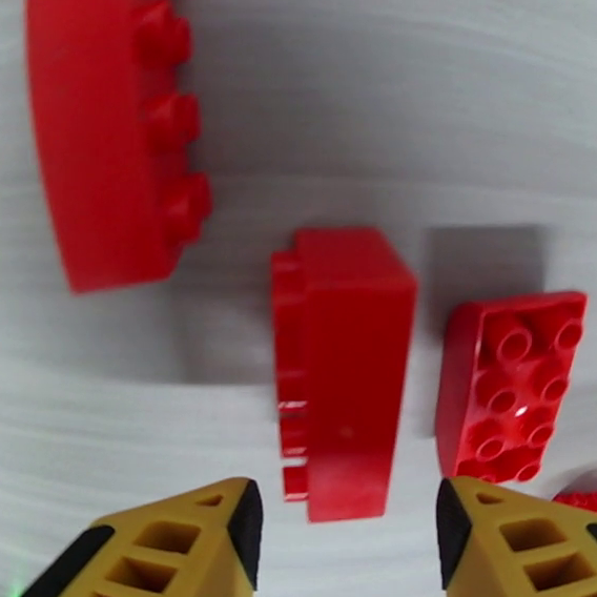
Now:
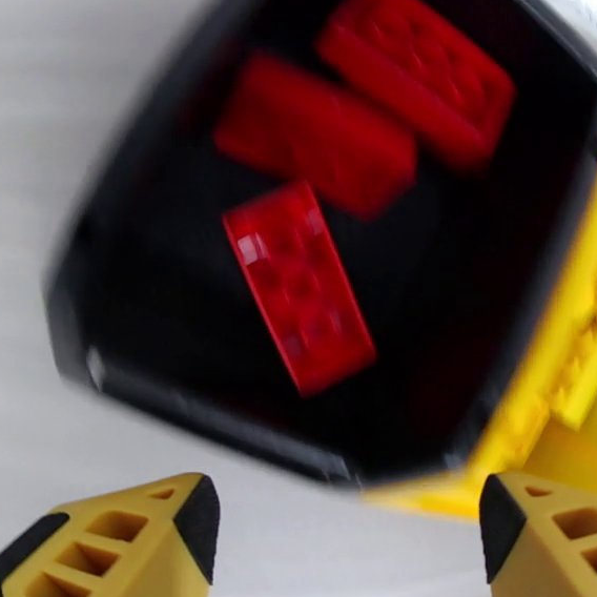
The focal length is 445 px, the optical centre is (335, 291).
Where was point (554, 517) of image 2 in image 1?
on the gripper
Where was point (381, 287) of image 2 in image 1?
out of view
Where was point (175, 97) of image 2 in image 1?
moved
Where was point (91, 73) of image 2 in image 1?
out of view
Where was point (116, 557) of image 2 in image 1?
on the gripper
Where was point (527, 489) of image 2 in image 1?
on the gripper
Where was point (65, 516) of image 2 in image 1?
on the gripper
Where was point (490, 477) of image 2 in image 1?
on the gripper
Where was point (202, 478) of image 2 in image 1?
on the gripper
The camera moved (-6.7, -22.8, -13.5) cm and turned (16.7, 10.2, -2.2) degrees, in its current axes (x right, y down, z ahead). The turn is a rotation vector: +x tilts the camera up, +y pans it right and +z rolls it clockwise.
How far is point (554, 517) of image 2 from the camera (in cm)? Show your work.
In image 1: it moves with the camera, so can't triangulate
Depth ~ 6.5 cm
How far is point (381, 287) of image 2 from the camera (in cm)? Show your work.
In image 1: out of view, so can't triangulate
Depth ~ 18.1 cm
